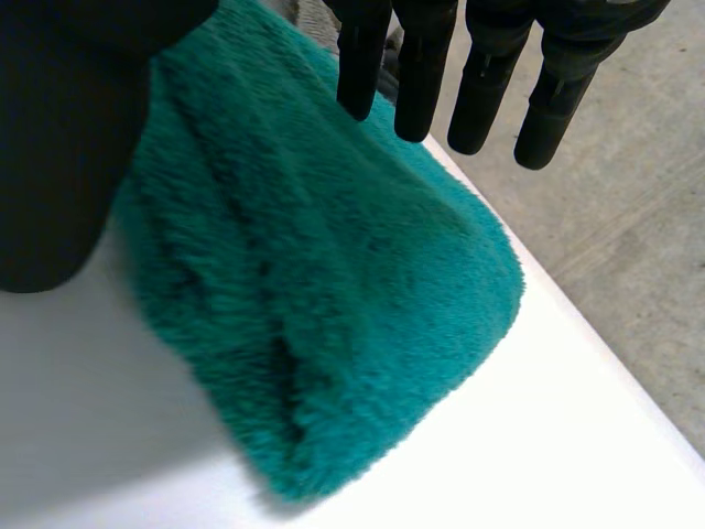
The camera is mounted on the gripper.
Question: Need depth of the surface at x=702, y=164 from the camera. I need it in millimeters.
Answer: approximately 552 mm

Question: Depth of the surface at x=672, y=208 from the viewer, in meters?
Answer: approximately 0.567 m

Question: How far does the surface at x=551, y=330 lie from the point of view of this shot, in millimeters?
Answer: approximately 385 mm

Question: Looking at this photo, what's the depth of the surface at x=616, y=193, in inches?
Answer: approximately 23.9 in

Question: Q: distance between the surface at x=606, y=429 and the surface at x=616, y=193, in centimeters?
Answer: approximately 42.2 cm

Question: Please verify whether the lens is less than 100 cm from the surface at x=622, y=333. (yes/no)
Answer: yes

